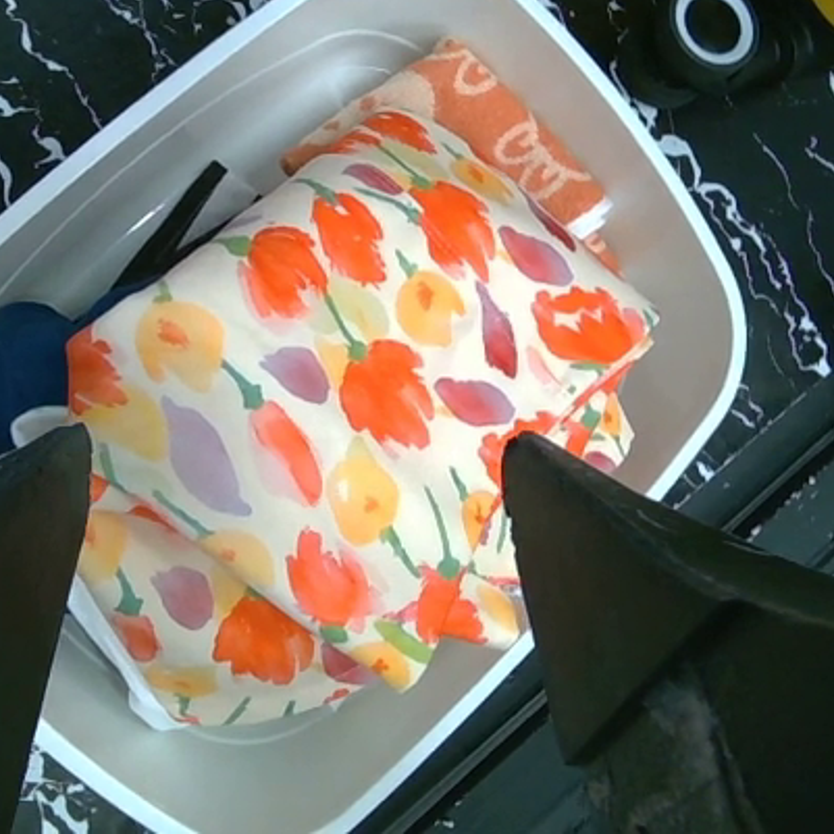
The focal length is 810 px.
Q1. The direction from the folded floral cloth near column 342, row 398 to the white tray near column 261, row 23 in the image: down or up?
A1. Up

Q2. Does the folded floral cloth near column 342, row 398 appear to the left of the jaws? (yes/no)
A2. No

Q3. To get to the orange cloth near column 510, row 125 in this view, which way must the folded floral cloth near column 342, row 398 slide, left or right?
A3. Right

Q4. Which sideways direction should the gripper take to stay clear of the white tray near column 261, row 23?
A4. Right

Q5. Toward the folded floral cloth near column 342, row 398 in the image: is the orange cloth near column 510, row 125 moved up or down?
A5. Down

